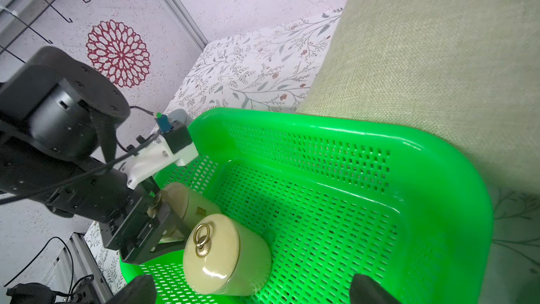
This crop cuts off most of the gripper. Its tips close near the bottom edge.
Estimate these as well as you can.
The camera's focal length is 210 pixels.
Looking at this frame, should the TCP go left to align with the green basket near <443, 212>?
(A) Yes
(B) No
Answer: B
Would the green basket near <443, 212> remain out ahead of the end effector after it moves 100 millimetres forward?
(A) Yes
(B) No
Answer: B
